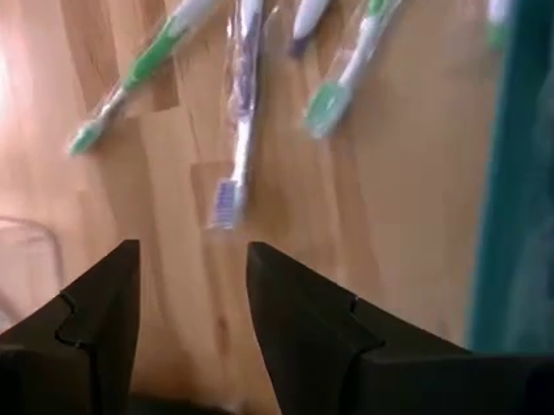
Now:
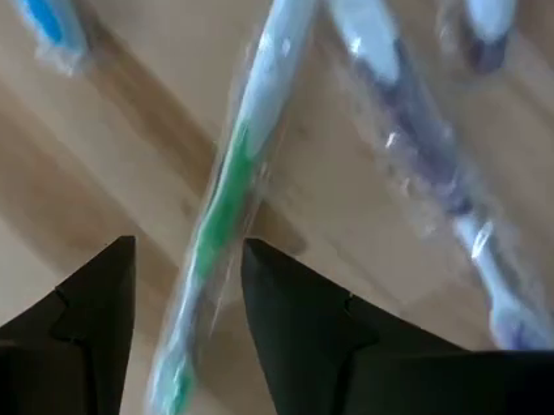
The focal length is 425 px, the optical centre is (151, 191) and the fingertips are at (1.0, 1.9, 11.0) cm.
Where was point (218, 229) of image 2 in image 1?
[142, 65]
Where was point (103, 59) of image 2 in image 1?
out of view
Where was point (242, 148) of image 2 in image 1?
[168, 27]
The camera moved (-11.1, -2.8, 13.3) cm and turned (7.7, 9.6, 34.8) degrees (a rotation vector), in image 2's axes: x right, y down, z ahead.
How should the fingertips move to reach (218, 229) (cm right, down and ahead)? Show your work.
Match in image 1: (142, 65)
Lens distortion: small
Corrected for the turn = (142, 65) rotated by (-7.7, -9.6, -34.8) degrees = (21, 168)
Shift in x = 21 − 218 = -197 px
Pixels from centre = 21 − 151 = -130 px
Depth = (focal length × move right − pixels from centre × move ahead) / shift = (425 × (-11.1) − (-130) × 13.3) / (-197) = (-4717.5 − (-1729)) / (-197) = -2988.5 / (-197) = 15.2 cm
Right of the camera = (x − centre x) × depth / focal length = (218 − 151) × 15.2 / 425 = 2.4 cm
Down from the camera = (y − centre y) × depth / focal length = (229 − 191) × 15.2 / 425 = 1.4 cm
Offset = (right, down, depth) − fingertips = (2.4, 1.4, 15.2) − (1.0, 1.9, 11.0) = (1.4, -0.5, 4.2) cm
Between the fingers? no
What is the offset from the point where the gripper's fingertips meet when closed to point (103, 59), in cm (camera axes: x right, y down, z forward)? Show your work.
Match in image 1: out of view, so can't triangulate
Depth ≈ 15.8 cm
Right of the camera = (x − centre x) × depth / focal length = (103 − 151) × 15.8 / 425 = -1.8 cm
Down from the camera = (y − centre y) × depth / focal length = (59 − 191) × 15.8 / 425 = -4.9 cm
Offset = (right, down, depth) − fingertips = (-1.8, -4.9, 15.8) − (1.0, 1.9, 11.0) = (-2.8, -6.8, 4.8) cm
Between the fingers? no
